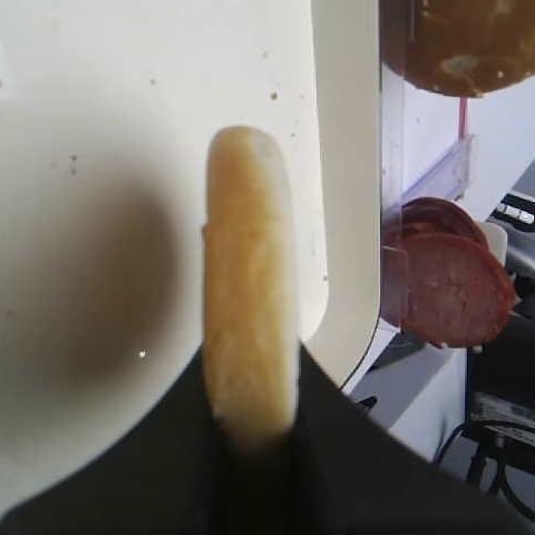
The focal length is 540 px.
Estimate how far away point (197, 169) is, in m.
0.176
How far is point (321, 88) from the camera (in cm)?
22.0
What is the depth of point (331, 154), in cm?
23.3
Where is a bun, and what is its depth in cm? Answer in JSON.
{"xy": [251, 344], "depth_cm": 7.8}
